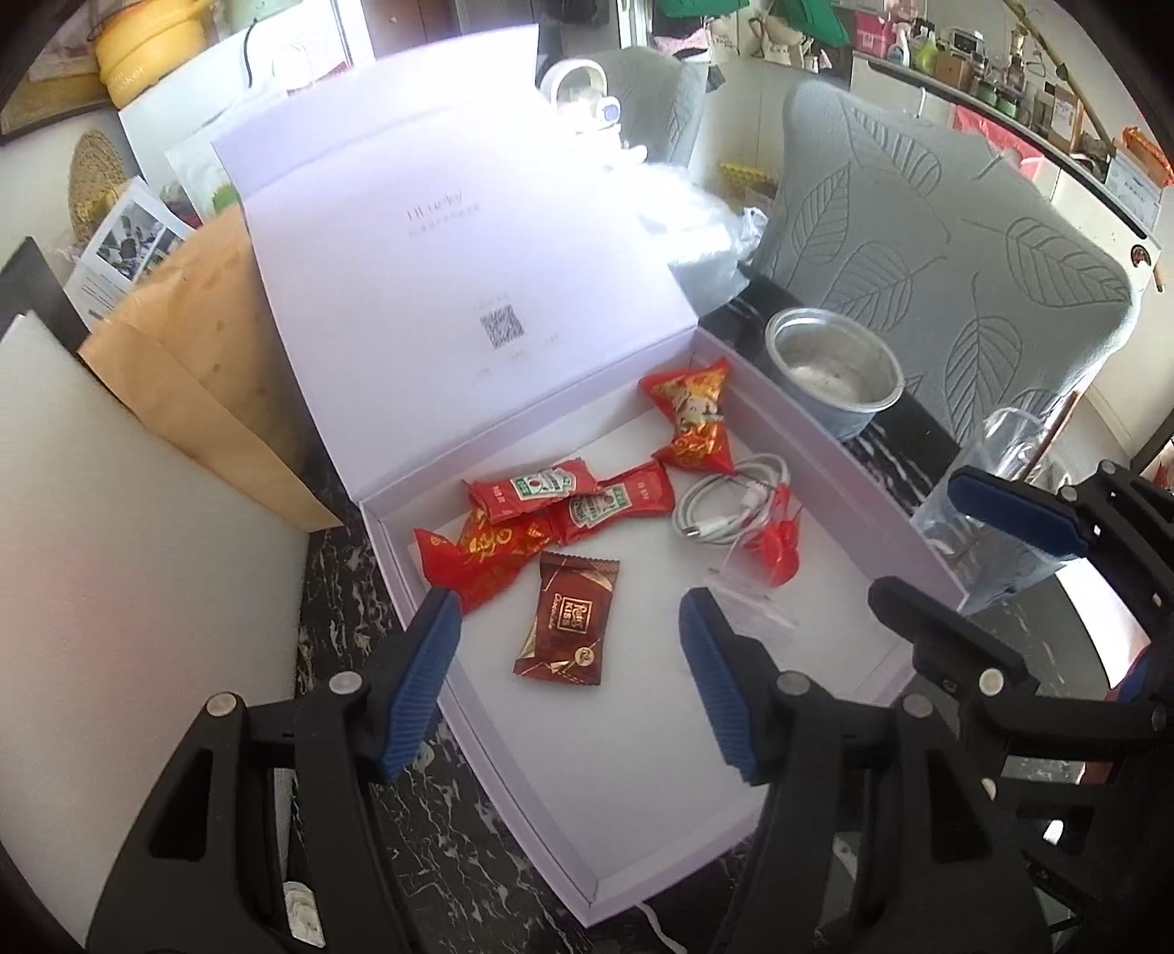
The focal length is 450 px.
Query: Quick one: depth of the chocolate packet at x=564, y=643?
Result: The depth of the chocolate packet at x=564, y=643 is 209 mm.
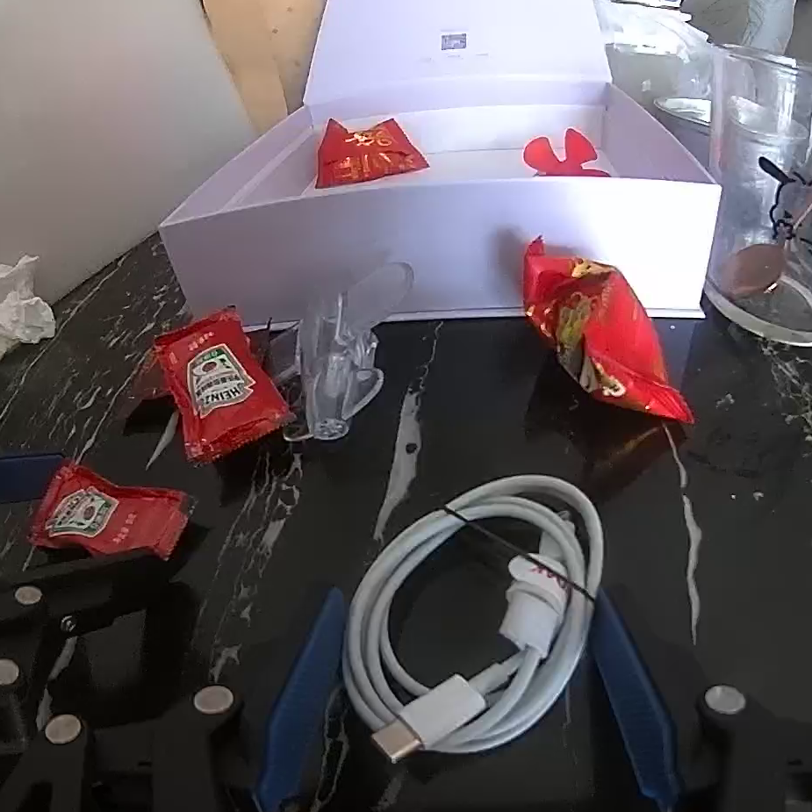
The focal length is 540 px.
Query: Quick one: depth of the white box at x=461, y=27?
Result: The depth of the white box at x=461, y=27 is 319 mm.
